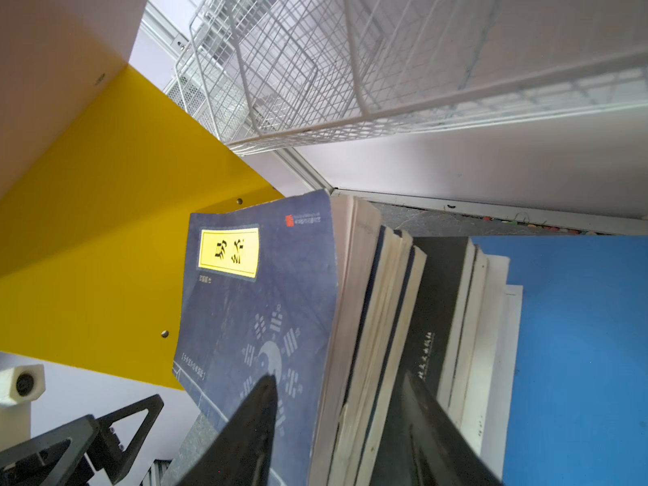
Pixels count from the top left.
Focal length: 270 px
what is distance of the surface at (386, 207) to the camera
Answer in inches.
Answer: 21 in
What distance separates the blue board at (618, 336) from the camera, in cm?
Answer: 14 cm
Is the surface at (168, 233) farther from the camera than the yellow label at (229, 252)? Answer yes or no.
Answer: Yes
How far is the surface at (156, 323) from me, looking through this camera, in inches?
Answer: 9 in
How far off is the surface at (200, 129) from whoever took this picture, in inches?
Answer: 10 in
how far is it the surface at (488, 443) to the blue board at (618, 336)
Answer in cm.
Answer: 9 cm
